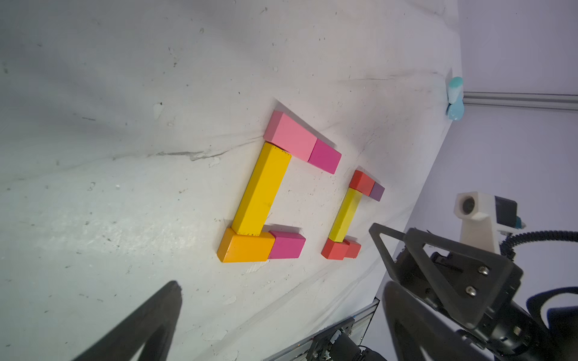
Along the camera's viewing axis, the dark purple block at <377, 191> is 0.398 m out.
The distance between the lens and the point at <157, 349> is 0.080 m.
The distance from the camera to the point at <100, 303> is 0.154 m.
